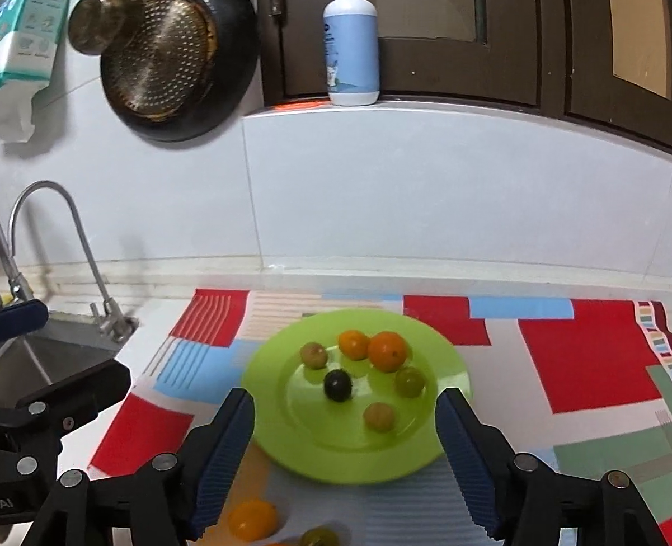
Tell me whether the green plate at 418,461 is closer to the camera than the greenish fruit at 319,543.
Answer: No
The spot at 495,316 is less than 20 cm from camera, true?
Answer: No
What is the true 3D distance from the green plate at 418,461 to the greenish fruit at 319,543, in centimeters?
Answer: 10 cm
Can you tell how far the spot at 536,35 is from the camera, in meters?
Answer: 0.31 m
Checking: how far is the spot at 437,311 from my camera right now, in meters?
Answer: 0.41 m
